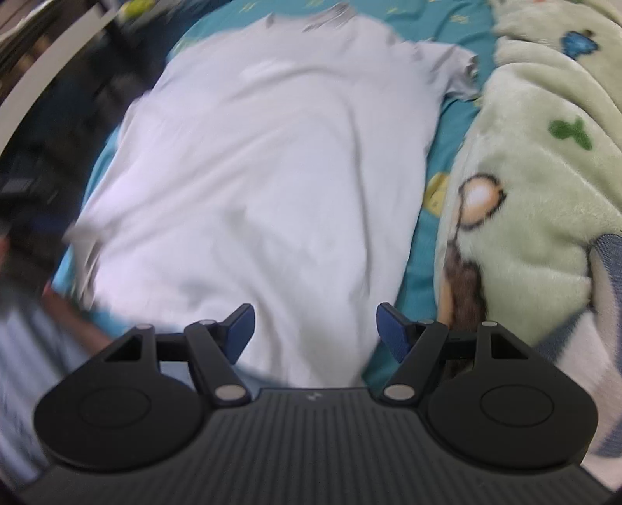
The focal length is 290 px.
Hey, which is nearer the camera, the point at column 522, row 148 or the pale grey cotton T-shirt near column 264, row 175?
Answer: I'd say the point at column 522, row 148.
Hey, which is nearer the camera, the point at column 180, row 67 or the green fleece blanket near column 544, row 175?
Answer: I'd say the green fleece blanket near column 544, row 175.
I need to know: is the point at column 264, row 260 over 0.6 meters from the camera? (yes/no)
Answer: no
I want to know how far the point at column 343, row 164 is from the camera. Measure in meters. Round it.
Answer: 0.32 meters.
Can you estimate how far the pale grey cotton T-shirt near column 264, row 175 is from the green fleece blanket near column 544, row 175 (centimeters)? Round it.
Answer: I'd say 28 centimeters.
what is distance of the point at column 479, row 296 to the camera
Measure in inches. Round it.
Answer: Roughly 7 inches from the viewpoint.
